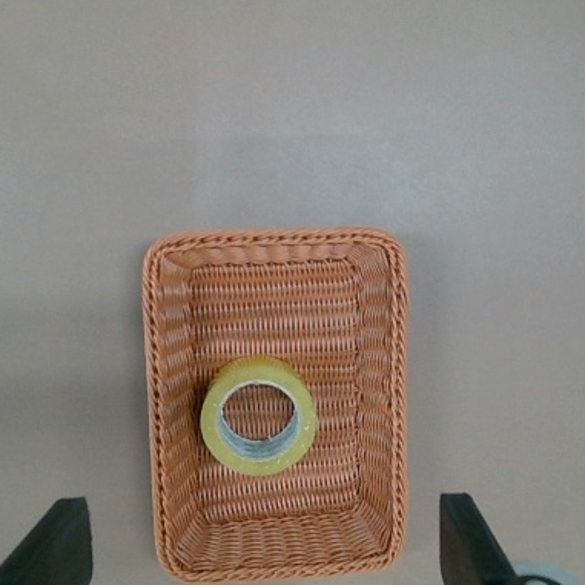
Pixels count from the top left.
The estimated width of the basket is 9.5 inches.
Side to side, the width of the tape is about 4.3 inches.
